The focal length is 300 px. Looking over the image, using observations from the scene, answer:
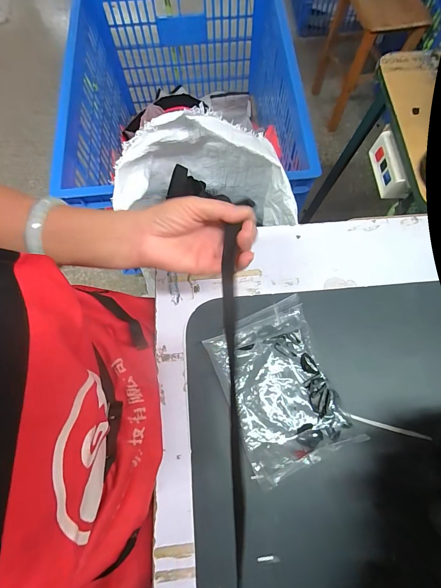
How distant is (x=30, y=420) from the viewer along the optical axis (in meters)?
0.175

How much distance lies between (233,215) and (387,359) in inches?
11.47

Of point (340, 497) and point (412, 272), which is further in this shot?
point (412, 272)

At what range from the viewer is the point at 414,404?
14.94 inches

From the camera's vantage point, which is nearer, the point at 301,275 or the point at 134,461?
the point at 134,461

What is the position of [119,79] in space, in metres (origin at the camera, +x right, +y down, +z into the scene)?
(-0.381, -0.809, 1.133)

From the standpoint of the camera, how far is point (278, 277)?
17.06 inches

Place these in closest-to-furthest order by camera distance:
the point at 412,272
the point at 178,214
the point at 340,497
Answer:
the point at 178,214 → the point at 340,497 → the point at 412,272

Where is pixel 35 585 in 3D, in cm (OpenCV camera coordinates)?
(-10.7, 16.8, 17.3)

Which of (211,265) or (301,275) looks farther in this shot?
(301,275)

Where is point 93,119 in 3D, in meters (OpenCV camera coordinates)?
(-0.387, -0.532, 0.916)

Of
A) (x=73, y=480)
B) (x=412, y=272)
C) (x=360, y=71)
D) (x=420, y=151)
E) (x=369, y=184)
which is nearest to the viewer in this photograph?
(x=73, y=480)

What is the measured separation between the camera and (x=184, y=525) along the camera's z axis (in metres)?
0.337

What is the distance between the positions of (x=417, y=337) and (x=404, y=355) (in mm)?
33

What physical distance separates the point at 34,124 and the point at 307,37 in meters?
1.454

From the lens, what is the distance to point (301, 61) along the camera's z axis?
152.0cm

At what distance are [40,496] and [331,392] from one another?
31.6cm

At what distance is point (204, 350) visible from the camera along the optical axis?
396mm

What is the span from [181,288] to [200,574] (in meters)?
0.328

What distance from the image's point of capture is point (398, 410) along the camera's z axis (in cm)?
37.8

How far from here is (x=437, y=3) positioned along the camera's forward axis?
1.103 meters

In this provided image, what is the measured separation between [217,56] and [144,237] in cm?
118.9

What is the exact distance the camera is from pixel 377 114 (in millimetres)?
646
